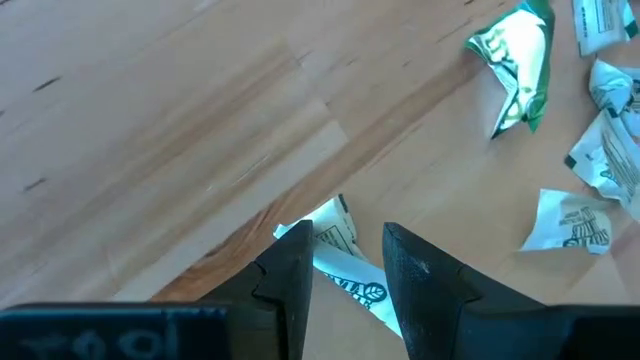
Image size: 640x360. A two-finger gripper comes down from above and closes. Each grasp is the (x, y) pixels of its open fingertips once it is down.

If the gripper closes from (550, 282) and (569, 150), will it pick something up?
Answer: Yes

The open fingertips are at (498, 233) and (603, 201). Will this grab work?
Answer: No

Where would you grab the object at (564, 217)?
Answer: [[557, 265], [576, 173]]

